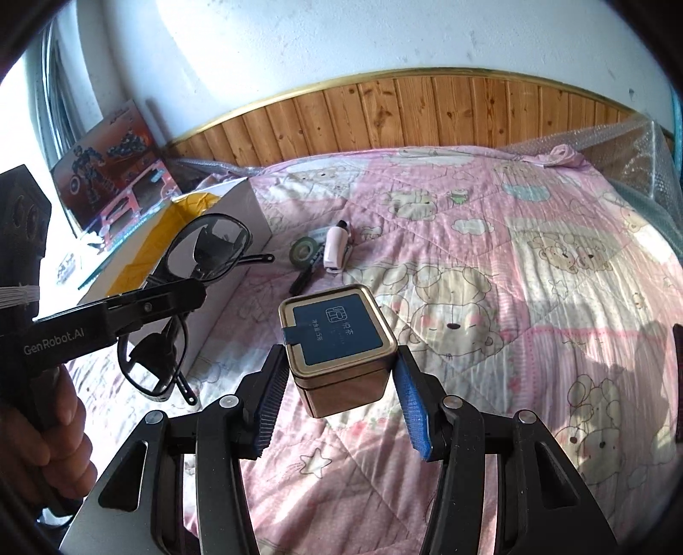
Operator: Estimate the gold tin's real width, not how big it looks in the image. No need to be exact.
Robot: 5 cm
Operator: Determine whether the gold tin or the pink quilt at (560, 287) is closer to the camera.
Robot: the gold tin
